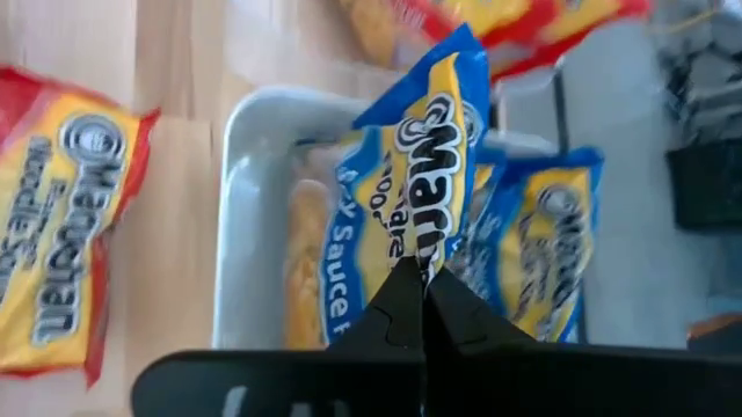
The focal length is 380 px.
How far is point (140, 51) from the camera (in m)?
0.203
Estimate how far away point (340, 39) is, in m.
0.261
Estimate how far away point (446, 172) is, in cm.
10.4
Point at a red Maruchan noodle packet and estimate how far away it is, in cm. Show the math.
Location: (73, 140)
Edges: (18, 375), (79, 90)
Span in pixels = √((79 - 18)² + (375 - 90)²) = 291 px
Physical span ≈ 12.1 cm
Distance from the camera = focal length × physical span / span in pixels = 380 × 12.1 / 291 = 15.8 cm
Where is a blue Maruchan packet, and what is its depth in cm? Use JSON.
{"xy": [529, 250], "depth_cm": 21.1}
